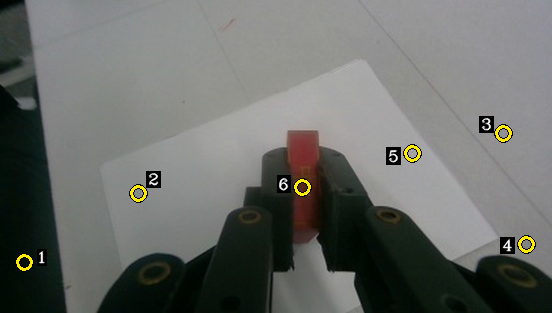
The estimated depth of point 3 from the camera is 137 millimeters.
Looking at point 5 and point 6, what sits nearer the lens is point 6.
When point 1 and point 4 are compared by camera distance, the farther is point 1.
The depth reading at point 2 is 135 millimeters.
